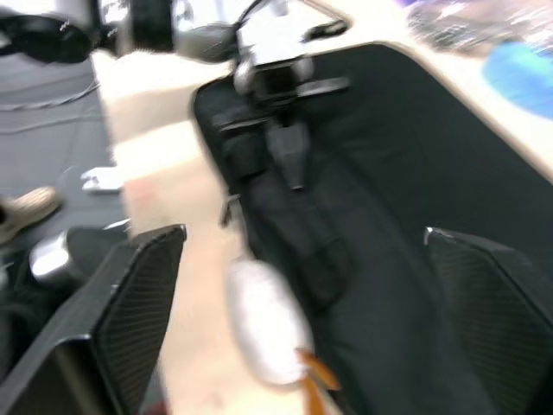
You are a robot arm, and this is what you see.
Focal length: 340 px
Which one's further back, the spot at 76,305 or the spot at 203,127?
The spot at 203,127
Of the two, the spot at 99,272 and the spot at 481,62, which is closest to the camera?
The spot at 99,272
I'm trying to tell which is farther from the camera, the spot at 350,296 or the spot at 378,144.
The spot at 378,144
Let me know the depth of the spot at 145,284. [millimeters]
73 millimeters
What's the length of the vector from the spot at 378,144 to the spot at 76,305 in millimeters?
297 millimeters
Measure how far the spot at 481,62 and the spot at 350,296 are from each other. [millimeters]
434 millimeters
